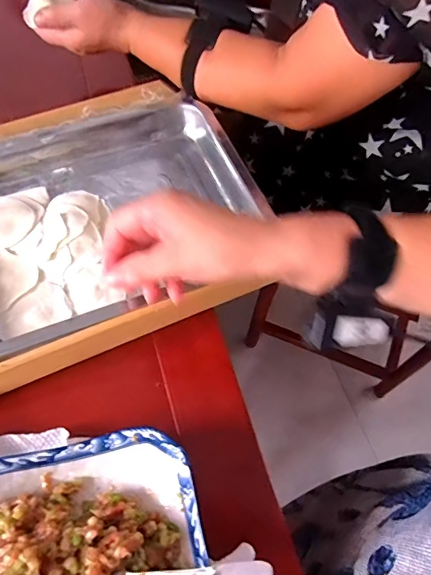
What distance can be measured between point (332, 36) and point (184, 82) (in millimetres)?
183

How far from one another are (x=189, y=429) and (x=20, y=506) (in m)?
0.143

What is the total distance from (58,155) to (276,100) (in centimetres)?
26.9

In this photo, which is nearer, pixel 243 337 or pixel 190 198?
pixel 190 198

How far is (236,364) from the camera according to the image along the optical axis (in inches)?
44.77

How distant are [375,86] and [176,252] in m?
0.304

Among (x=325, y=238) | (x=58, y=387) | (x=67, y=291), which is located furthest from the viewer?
(x=67, y=291)

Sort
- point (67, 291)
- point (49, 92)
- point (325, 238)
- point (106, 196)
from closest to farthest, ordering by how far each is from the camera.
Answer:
point (325, 238), point (67, 291), point (106, 196), point (49, 92)

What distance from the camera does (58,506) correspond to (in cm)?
30.6

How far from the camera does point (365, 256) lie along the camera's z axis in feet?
0.993

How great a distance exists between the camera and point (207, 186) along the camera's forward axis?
50.9cm

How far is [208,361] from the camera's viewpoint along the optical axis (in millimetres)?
396

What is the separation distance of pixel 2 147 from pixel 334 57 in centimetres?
36.4

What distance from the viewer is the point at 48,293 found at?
0.425 m

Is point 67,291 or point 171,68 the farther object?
point 171,68

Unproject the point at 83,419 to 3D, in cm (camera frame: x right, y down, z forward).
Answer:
(-11.8, 11.8, 36.7)

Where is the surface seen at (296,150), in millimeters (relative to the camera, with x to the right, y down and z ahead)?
(128, -214, 701)

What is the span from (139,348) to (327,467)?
85.6 centimetres

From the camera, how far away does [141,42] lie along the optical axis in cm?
52.5

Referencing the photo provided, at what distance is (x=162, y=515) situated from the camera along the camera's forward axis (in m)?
0.314

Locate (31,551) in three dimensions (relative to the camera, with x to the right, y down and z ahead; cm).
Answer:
(-12.4, 17.8, 26.8)

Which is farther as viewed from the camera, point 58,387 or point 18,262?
point 18,262

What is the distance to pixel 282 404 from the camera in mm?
1119
